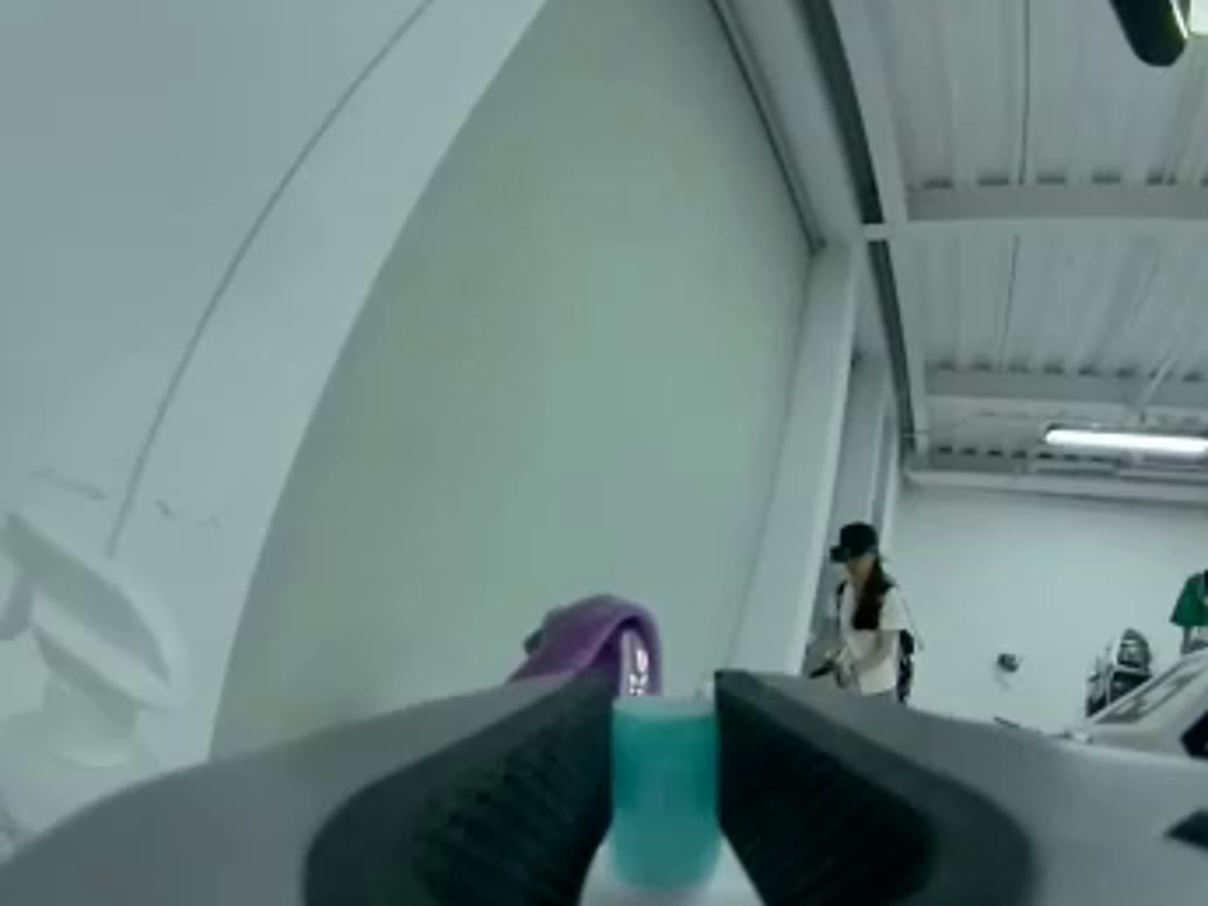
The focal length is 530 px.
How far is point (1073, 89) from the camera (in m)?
1.402
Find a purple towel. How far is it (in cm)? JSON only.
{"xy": [596, 631], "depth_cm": 39.5}
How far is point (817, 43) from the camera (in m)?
1.461
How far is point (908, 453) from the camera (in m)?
4.481
